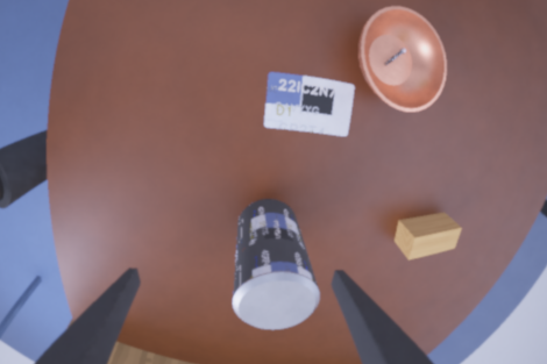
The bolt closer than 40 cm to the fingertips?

Yes.

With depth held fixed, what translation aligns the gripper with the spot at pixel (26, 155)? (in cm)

left 32.8; up 3.5

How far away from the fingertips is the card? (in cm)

18.4

